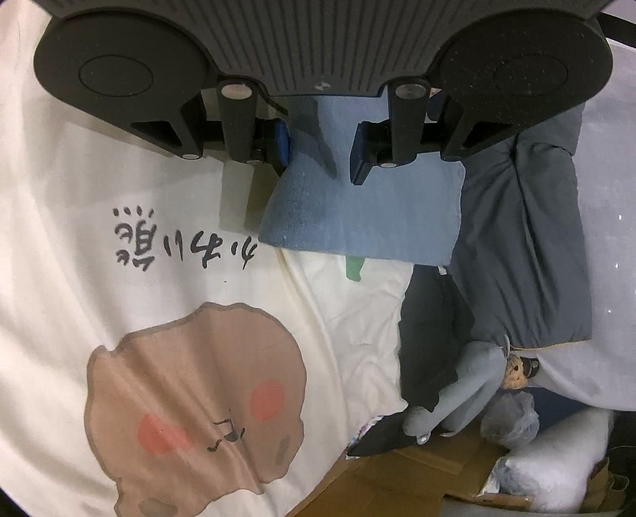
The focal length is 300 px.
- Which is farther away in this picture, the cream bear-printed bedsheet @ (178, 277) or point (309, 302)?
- Point (309, 302)
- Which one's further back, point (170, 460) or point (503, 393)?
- Point (503, 393)
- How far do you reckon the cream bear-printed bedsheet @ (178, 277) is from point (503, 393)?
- 84.3 cm
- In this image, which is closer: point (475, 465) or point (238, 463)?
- Point (238, 463)
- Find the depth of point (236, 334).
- 17.4 cm
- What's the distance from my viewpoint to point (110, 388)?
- 10.0 cm
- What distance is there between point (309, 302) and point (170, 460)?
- 16.1 cm
